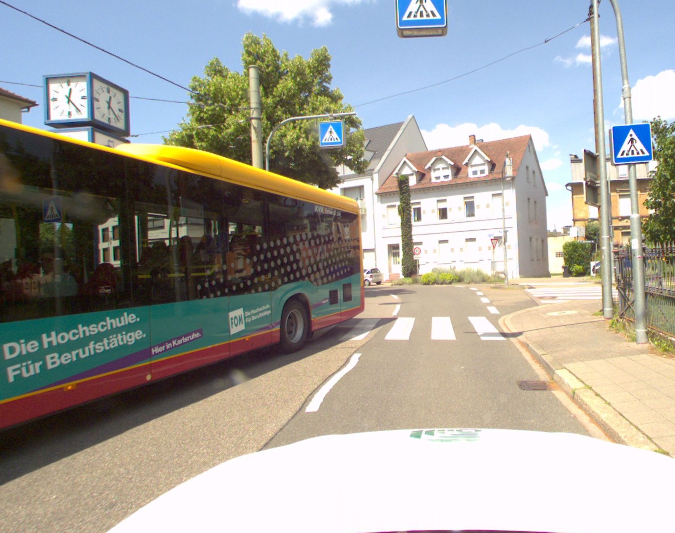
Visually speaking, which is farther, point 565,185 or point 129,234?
point 565,185

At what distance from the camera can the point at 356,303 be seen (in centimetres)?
1064

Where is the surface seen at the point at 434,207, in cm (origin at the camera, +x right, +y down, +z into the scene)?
(885, -525, 3850)

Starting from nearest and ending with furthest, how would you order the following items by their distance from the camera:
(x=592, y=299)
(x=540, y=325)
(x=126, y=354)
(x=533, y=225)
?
(x=126, y=354), (x=540, y=325), (x=592, y=299), (x=533, y=225)

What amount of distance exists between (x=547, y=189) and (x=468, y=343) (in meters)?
40.9

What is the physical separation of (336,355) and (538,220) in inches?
1506

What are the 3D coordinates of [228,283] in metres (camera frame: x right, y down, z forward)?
(-1.46, 0.23, 6.88)

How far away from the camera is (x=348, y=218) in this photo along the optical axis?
10.4m

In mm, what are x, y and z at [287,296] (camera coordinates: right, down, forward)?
(-764, 505, 8024)

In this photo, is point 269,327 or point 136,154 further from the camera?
point 269,327

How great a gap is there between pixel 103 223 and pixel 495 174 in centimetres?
3274

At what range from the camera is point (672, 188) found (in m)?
8.06

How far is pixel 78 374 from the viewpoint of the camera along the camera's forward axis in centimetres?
484

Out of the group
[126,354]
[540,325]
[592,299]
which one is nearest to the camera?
[126,354]

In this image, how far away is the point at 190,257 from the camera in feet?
29.7

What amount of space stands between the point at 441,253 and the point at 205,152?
1330 inches

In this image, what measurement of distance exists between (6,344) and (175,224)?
158 inches

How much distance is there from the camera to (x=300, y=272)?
8.37 meters

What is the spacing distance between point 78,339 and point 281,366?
9.54 feet

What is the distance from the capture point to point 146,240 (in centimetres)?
847

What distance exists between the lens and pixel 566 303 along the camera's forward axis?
1358 cm

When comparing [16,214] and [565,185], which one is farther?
[565,185]

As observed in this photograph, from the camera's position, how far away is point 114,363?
5.17 meters
